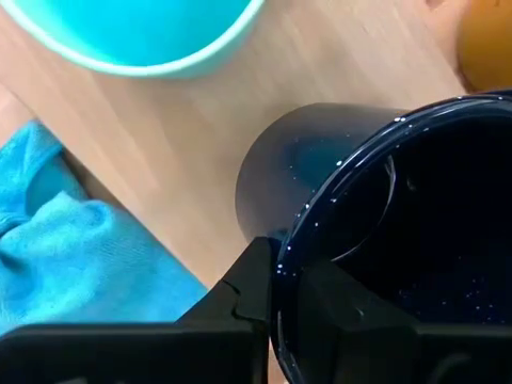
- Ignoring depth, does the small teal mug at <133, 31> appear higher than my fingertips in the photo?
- Yes.
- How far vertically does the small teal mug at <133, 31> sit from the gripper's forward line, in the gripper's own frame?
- In the end effector frame, the vertical misalignment between the approach axis and the small teal mug at <133, 31> is 2.9 in up.
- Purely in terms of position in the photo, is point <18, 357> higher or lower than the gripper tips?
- In the photo, point <18, 357> appears lower than the gripper tips.
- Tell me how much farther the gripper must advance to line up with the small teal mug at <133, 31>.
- In the gripper's forward direction, the gap from the tips to the small teal mug at <133, 31> measures 3.9 in.
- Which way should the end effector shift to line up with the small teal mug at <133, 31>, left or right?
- For alignment with the small teal mug at <133, 31>, the direction of travel is left.
